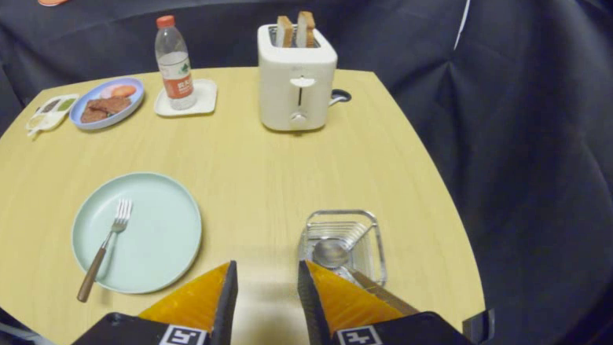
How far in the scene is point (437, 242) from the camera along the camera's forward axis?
0.339 metres

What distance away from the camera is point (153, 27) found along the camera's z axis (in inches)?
20.85

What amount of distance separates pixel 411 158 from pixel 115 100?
65.9cm

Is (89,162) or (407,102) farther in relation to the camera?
(407,102)

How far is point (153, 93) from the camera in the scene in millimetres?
507

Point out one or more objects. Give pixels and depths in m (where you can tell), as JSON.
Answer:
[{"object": "water bottle", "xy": [174, 65]}, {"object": "white toaster", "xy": [297, 78], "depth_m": 0.361}, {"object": "fork", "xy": [94, 269], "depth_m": 0.207}, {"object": "pale green plate", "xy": [154, 245], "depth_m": 0.281}, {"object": "wire cutlery holder", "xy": [342, 245]}, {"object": "small dish", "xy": [50, 113]}]

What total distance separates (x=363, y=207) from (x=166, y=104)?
464 mm

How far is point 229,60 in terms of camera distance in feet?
2.255

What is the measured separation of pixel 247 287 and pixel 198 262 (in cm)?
7.2

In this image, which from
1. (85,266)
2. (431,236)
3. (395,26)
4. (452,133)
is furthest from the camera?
(452,133)

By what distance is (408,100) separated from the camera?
0.876m

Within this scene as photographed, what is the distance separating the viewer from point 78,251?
22.6 cm

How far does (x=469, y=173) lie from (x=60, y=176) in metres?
1.149

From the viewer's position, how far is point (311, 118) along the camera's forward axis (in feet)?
1.435

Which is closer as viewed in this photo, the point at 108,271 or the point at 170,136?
the point at 108,271

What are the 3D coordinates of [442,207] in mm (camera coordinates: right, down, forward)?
(236, 72, 386)

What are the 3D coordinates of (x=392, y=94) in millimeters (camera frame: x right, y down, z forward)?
(331, -324, 869)

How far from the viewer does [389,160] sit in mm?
447
